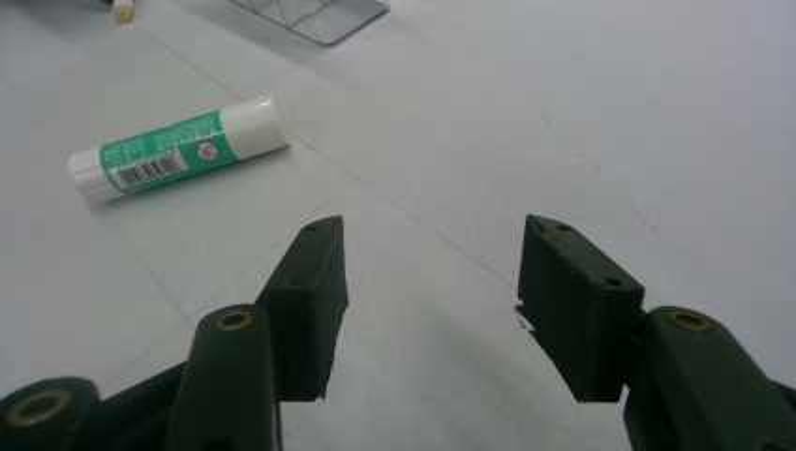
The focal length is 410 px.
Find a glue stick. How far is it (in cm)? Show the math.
Position in the image: (124, 166)
Endpoints: (75, 182), (278, 120)
Size in the image = sqrt((278 - 75)^2 + (182 - 120)^2) = 212 px
True size ≈ 9.4 cm
Distance = focal length * true size / size in the image = 410 * 9.4 / 212 = 18.2 cm
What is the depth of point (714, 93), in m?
0.197
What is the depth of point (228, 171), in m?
0.203
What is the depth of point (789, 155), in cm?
17.2
